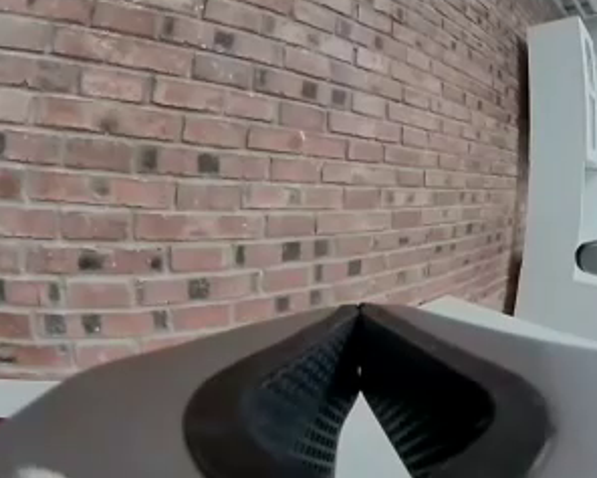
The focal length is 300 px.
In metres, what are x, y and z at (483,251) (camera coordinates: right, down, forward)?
(0.734, 0.079, 1.106)

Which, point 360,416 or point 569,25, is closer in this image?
point 360,416

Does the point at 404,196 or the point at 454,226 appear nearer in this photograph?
the point at 404,196

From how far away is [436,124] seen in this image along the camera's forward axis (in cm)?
82.4

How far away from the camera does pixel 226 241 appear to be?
1.987 ft

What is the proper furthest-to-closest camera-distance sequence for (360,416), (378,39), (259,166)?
1. (378,39)
2. (259,166)
3. (360,416)

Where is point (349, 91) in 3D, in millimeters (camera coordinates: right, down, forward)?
(115, -347, 655)

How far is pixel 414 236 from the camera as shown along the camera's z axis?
0.87 meters

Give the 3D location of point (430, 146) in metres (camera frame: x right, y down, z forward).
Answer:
(0.397, -0.272, 0.829)

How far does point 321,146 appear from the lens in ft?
2.15

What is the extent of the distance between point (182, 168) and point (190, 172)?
16 mm

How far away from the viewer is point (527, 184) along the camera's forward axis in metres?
1.25

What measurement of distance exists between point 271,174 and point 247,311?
0.947ft

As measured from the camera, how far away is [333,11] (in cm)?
58.1

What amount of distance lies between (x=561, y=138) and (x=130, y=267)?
151.9 centimetres

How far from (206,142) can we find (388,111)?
1.544 ft

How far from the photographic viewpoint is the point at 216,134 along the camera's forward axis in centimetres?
54.6

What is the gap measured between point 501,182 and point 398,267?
68.9cm

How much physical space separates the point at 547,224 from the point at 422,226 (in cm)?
71.3

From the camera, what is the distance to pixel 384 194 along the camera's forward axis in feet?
2.54

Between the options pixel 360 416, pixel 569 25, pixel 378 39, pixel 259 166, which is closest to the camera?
pixel 360 416

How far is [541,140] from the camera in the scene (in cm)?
101.4
